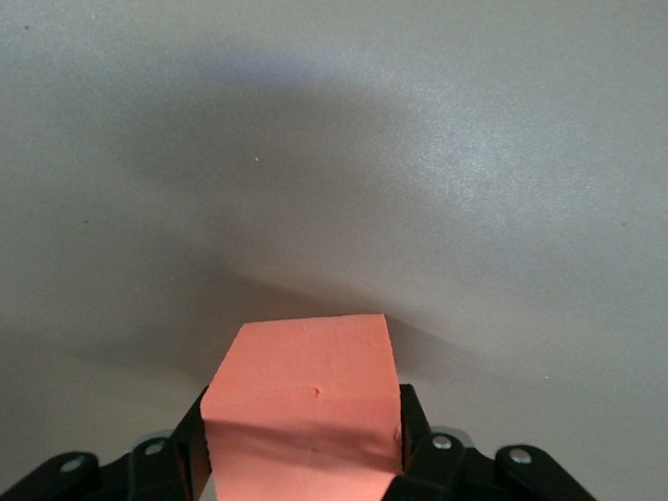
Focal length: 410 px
Depth reading at pixel (262, 302) in centimeters? Answer in JSON. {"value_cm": 17.8}
From the viewpoint of this shot, is pixel (635, 366) under 28 centimetres away? Answer in JSON. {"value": true}
Estimate how far from the lens pixel (51, 60) is. In centimeters, please. Answer in JSON. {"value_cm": 15.4}
Depth estimate for pixel (198, 248), please. In centimeters, please. Answer in JSON. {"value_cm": 17.2}
Which is the more distant of pixel (43, 249) and pixel (645, 52)? Answer in JSON. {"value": "pixel (43, 249)"}
Tell me if pixel (20, 43) is beyond 35 centimetres from the camera. Answer in JSON. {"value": false}
